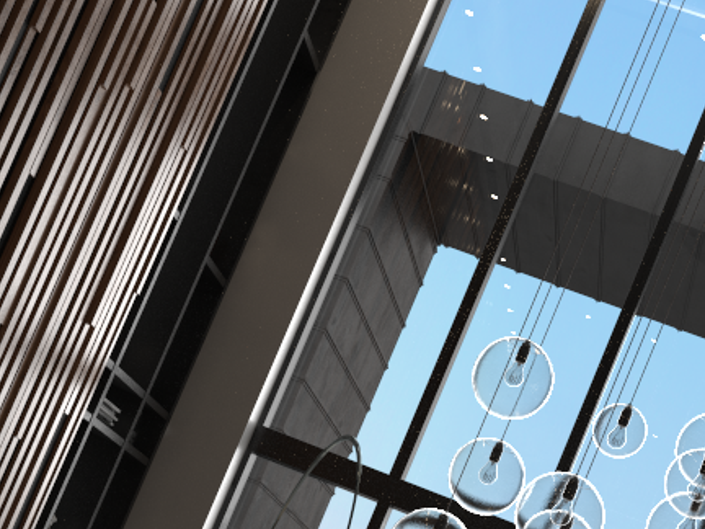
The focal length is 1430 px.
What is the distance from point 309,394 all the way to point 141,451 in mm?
1020

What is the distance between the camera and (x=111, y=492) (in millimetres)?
7963

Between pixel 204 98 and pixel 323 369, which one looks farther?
pixel 323 369

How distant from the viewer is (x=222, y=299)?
8.30 m

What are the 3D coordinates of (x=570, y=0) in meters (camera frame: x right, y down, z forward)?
(1.28, -1.49, 8.91)

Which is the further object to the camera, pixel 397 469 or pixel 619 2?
pixel 619 2

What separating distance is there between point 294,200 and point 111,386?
1569 mm

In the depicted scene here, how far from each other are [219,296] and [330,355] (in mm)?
709

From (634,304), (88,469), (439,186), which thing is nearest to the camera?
(88,469)

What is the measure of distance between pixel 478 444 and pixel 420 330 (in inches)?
156

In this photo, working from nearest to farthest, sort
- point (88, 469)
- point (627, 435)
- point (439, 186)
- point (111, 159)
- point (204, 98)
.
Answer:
point (627, 435)
point (111, 159)
point (204, 98)
point (88, 469)
point (439, 186)

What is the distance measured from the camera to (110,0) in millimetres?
5803

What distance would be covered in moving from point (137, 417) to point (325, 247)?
4.94 feet

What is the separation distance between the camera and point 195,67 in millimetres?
6703

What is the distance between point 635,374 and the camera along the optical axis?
26.4ft

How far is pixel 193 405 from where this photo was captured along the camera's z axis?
8.11 metres

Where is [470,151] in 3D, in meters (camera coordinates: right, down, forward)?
(0.69, -0.63, 8.68)

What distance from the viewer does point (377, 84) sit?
8614mm

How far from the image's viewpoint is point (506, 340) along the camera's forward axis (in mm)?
4182

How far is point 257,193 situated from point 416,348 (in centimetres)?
125

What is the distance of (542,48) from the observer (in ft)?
29.0

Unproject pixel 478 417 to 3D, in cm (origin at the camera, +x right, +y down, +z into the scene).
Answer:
(71, 84, 811)

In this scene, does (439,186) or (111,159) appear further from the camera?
(439,186)
